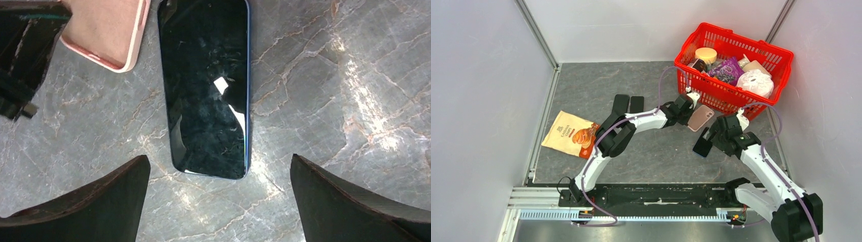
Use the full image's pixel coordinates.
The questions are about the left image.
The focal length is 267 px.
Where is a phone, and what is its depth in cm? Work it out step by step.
Location: (209, 81)
Opposite edges: (164, 87), (250, 86)
Size in pixels = √((250 - 164)² + (87 - 86)²) = 86 px
Physical size ≈ 7.1 cm
Distance = focal length × physical size / size in pixels = 267 × 7.1 / 86 = 22.0 cm
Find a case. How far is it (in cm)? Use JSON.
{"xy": [107, 19], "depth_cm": 21.9}
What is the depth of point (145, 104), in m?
0.240
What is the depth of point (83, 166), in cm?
28.8
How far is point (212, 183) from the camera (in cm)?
24.8
